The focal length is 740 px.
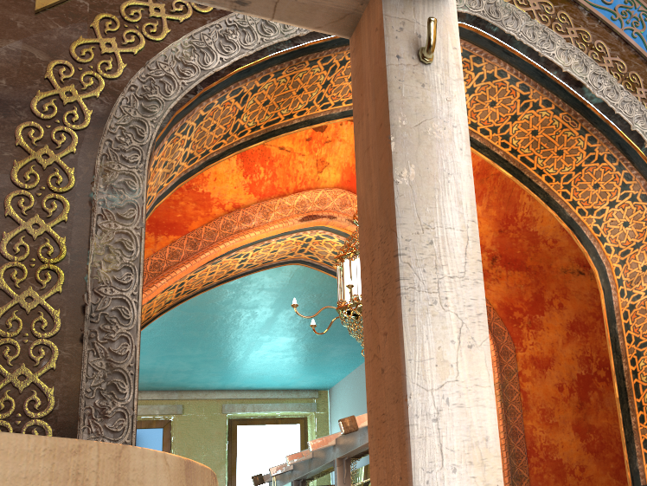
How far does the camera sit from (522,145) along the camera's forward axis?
5725mm

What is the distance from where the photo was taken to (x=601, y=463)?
24.8 feet

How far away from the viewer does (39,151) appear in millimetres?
3817

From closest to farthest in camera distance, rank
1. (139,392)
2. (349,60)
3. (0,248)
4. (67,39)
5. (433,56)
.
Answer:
(433,56)
(0,248)
(67,39)
(349,60)
(139,392)

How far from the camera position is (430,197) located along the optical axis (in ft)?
5.73

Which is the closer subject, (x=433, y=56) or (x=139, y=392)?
(x=433, y=56)

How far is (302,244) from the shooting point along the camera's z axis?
8231 millimetres

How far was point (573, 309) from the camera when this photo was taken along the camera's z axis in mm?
8255

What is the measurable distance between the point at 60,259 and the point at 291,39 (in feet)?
5.84

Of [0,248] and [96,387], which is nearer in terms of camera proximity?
[96,387]

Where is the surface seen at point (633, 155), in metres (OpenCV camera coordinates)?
(2.21, -0.66, 5.12)

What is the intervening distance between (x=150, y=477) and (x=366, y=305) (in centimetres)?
130

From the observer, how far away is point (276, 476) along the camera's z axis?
40.6 feet

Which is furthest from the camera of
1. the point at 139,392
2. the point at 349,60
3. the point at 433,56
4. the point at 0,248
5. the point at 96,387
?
the point at 139,392

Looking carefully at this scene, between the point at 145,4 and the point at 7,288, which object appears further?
the point at 145,4

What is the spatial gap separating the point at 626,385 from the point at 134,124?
12.9ft

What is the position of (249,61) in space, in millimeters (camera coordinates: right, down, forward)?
(-395, -977, 4358)

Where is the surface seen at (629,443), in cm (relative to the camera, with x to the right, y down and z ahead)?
(236, 155, 529)

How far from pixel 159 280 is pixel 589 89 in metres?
4.03

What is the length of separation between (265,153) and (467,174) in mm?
5833

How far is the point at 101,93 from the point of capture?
404 centimetres

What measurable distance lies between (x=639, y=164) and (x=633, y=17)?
1.27 m

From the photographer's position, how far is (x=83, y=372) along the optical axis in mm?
3381
